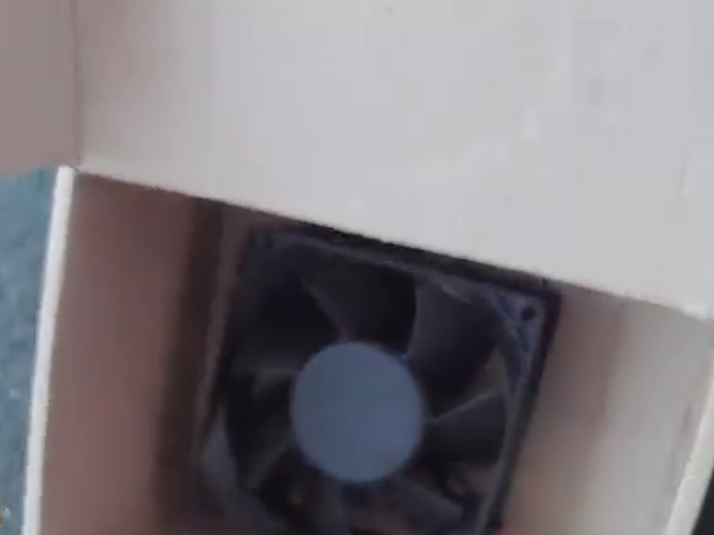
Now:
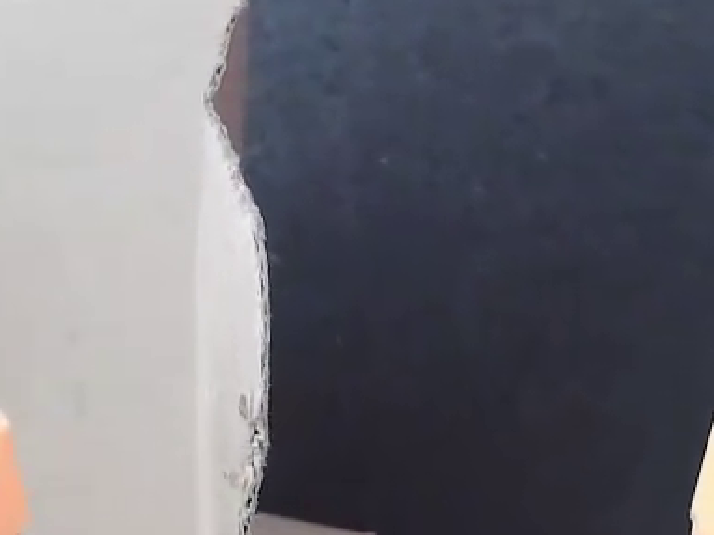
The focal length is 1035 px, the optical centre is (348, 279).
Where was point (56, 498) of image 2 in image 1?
[539, 210]
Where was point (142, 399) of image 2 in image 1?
[661, 105]
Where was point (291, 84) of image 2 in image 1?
out of view
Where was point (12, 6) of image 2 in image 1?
out of view
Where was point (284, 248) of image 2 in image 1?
out of view
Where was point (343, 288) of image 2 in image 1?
out of view
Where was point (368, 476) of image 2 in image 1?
out of view
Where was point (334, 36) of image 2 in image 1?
out of view
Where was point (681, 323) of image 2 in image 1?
out of view
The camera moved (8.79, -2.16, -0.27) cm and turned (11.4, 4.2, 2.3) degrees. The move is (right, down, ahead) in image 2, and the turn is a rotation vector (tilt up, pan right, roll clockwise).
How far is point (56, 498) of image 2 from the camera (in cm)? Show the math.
Same point in image 1: (539, 210)
Lens distortion: too large to triangulate
Depth by eye ≈ 21.3 cm
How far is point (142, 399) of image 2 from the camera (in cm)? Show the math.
Same point in image 1: (661, 105)
Lens distortion: too large to triangulate
Depth by eye ≈ 20.2 cm
